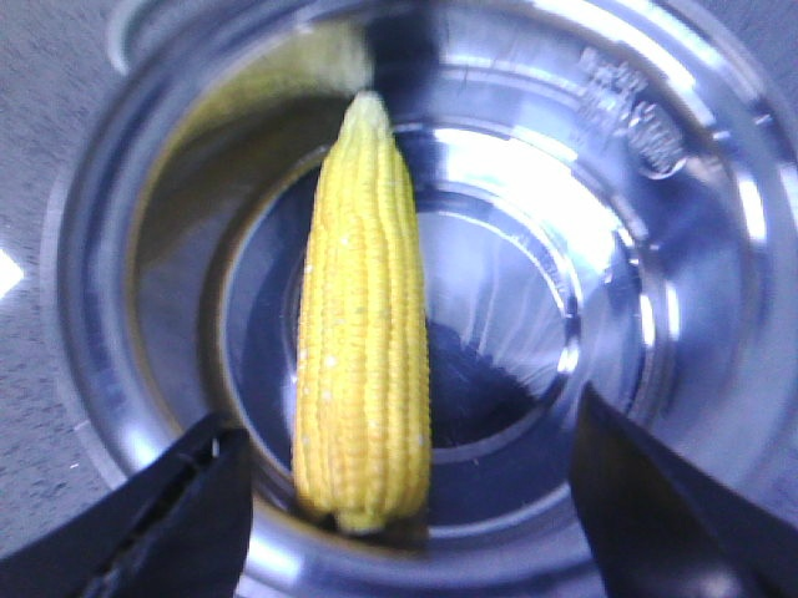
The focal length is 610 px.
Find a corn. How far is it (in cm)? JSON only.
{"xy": [362, 432], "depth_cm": 20.1}
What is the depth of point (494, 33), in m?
0.23
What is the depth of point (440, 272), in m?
0.29
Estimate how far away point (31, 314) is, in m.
0.33
